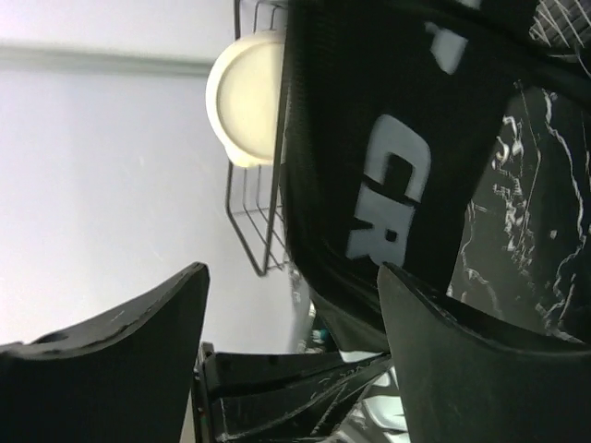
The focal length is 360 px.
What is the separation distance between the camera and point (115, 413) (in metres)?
0.074

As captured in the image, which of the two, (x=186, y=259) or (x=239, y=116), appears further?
(x=186, y=259)

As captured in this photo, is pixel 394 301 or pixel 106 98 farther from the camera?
pixel 106 98

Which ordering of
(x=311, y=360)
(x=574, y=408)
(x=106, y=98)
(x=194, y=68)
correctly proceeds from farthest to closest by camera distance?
(x=194, y=68) > (x=106, y=98) > (x=311, y=360) > (x=574, y=408)

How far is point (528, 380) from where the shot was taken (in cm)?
5.4

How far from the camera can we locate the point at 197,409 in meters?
0.218

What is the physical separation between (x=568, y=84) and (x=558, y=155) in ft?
0.161

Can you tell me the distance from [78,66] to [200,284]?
0.734 meters

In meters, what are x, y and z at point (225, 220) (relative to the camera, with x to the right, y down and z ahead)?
(-0.157, -0.011, 0.773)

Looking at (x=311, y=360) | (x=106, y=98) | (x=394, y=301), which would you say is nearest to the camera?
(x=394, y=301)

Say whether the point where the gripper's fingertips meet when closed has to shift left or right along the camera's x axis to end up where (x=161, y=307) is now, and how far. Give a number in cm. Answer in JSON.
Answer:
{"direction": "left", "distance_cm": 3.6}

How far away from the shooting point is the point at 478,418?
70 millimetres

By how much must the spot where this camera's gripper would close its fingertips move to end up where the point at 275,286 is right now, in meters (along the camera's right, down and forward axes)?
(-0.050, 0.117, 0.656)

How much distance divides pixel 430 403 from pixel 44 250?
0.742 metres

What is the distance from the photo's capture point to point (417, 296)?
0.104m

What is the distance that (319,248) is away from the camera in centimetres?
17.7

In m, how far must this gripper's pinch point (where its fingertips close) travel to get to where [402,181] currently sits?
0.082

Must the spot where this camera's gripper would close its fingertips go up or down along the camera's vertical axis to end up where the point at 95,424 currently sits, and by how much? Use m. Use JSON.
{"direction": "down", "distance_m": 0.018}

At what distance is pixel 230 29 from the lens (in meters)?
0.668

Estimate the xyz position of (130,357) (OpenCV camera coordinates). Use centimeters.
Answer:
(-3.7, 2.9, 8.0)

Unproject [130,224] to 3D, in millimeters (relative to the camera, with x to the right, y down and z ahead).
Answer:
(-329, -1, 704)

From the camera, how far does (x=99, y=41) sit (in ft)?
2.125

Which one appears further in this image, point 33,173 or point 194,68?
point 194,68

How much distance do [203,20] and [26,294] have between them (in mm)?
578

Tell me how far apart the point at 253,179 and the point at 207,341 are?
0.355m

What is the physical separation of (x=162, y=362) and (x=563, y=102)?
0.997 ft

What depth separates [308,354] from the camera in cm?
24.6
